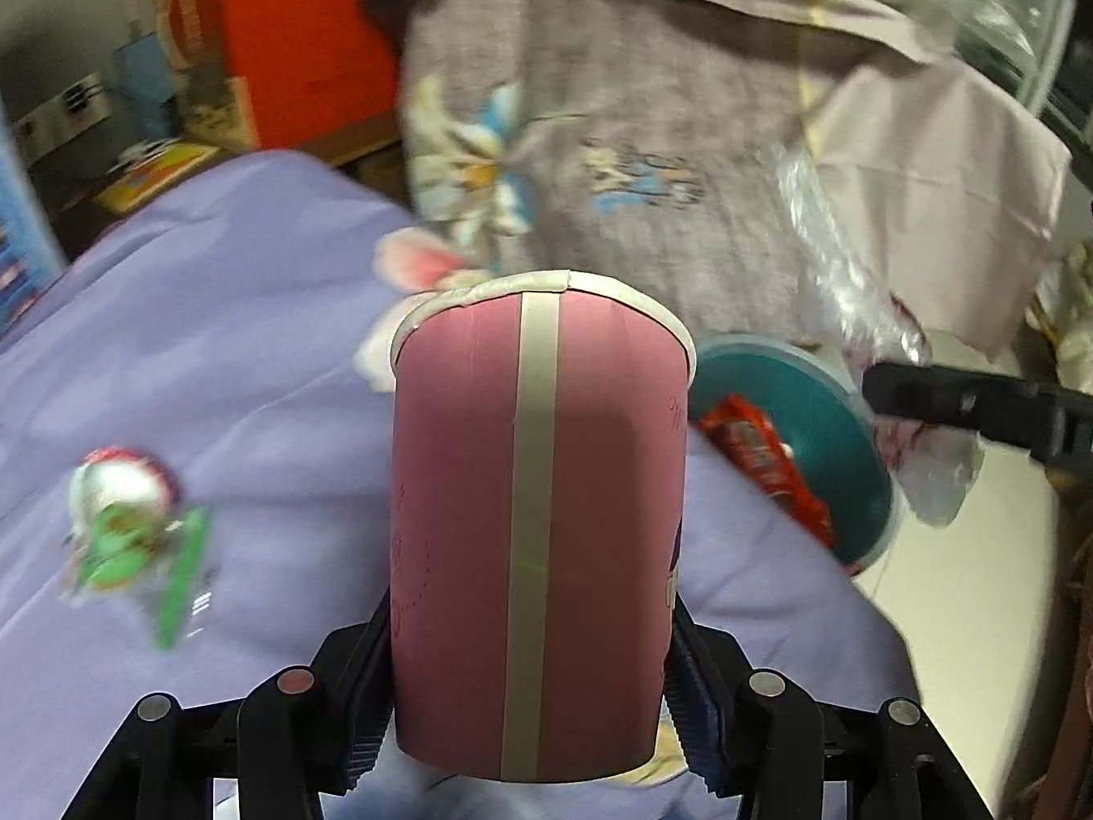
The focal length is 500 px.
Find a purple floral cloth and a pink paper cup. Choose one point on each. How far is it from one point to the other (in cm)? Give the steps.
Purple floral cloth: at (217, 326), depth: about 27.6 cm
Pink paper cup: at (537, 521), depth: about 7.8 cm
Difference across the image: about 23.0 cm
Depth difference = 27.6 - 7.8 = 19.8 cm
Total distance = sqrt(difference across the image^2 + depth difference^2) = sqrt(23.0^2 + 19.8^2) = 30.3 cm
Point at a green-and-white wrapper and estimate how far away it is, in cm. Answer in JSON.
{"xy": [128, 529], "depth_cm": 18.5}
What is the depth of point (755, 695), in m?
0.072
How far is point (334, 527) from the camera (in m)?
0.226
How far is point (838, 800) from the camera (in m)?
0.167
